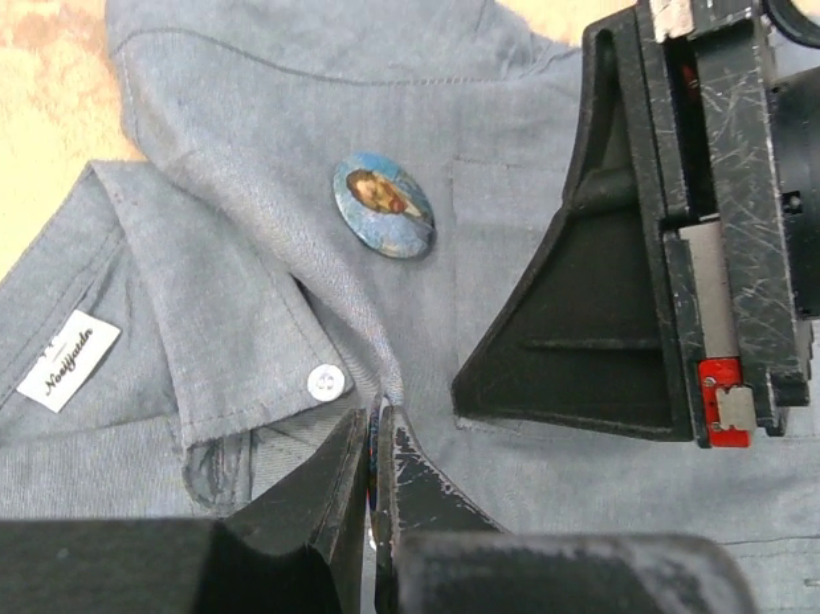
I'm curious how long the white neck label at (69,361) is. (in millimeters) 32 millimeters
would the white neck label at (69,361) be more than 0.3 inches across Yes
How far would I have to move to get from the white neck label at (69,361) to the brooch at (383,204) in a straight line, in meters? 0.120 meters
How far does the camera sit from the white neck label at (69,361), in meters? 0.189 meters
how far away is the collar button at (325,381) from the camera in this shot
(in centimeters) 18.2 centimeters
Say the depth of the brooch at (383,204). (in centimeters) 20.8 centimeters
